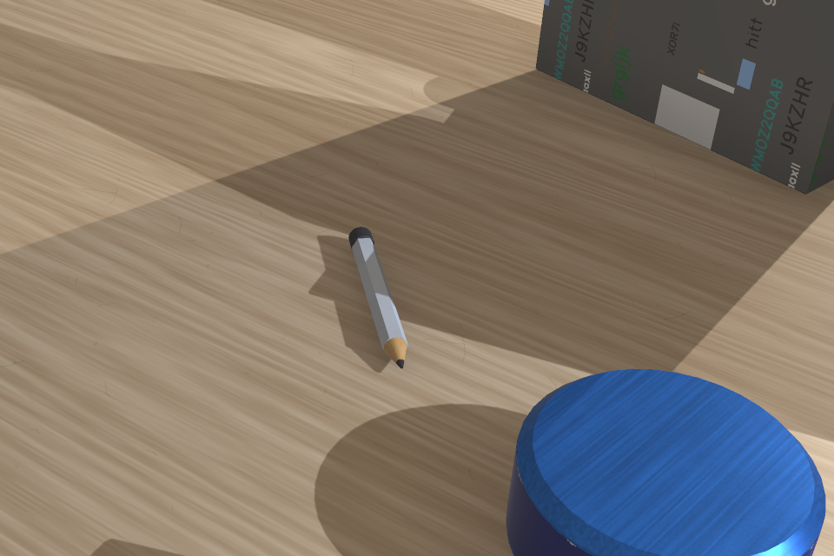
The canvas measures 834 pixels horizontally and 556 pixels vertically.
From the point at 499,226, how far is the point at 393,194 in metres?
0.050

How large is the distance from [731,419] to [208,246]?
21.9cm

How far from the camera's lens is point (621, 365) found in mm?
411

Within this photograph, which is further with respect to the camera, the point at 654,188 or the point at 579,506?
the point at 654,188

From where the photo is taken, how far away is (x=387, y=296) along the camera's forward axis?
421 mm

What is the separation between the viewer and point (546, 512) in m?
0.303

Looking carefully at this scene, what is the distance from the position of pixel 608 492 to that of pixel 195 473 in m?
0.126

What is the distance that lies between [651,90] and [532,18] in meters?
0.140

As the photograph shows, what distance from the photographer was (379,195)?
50.0 centimetres

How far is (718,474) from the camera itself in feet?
1.032

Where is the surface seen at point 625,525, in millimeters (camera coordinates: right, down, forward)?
(53, 63, 296)

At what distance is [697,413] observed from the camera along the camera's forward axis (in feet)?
1.103

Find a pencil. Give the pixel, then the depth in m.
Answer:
(379,295), 0.422 m

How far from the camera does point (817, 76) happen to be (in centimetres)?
50.2

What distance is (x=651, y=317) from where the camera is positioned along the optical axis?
437mm

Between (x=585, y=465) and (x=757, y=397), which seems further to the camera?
(x=757, y=397)

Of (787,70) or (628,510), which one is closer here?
(628,510)

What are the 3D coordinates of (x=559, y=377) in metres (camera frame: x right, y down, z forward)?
(0.050, 0.035, 0.403)
